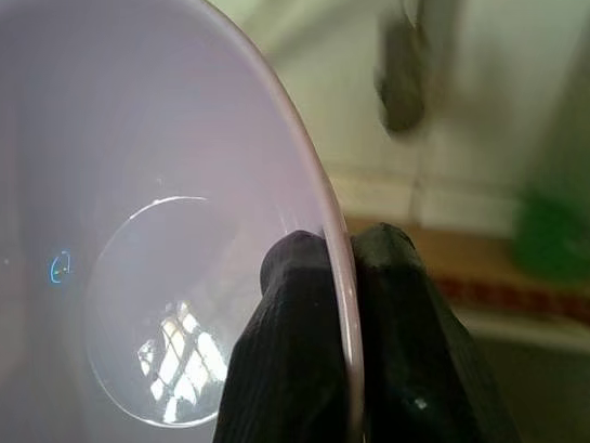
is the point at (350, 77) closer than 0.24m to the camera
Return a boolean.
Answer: False
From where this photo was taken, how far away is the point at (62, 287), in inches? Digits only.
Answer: 5.7
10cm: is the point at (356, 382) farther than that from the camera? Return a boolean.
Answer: False
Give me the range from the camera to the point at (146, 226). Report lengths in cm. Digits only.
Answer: 13.6
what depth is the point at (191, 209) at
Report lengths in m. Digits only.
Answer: 0.129
